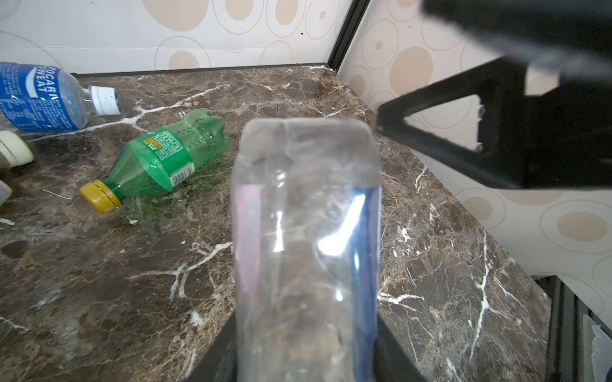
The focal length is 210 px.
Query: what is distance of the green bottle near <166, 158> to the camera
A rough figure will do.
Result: 23 centimetres
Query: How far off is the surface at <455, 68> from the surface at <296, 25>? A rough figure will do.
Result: 37 centimetres
